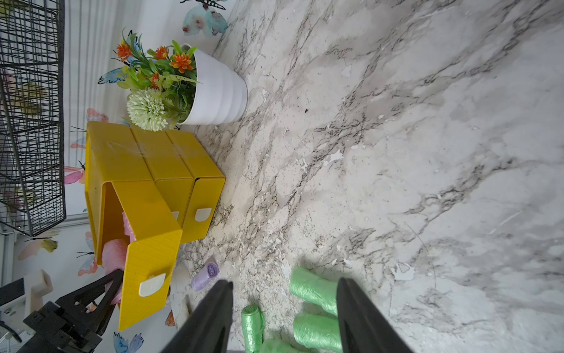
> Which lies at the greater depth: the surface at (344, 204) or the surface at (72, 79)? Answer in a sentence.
The surface at (72, 79) is farther.
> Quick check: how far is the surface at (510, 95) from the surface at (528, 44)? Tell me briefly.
Straight line: 0.039 meters.
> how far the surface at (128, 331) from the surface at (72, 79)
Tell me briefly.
Roughly 0.748 meters in a straight line.
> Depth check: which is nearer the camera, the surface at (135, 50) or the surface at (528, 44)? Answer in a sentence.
The surface at (528, 44) is closer.
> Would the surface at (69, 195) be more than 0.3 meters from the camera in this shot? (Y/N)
Y.
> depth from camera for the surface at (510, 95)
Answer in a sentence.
It's roughly 0.190 meters from the lens.
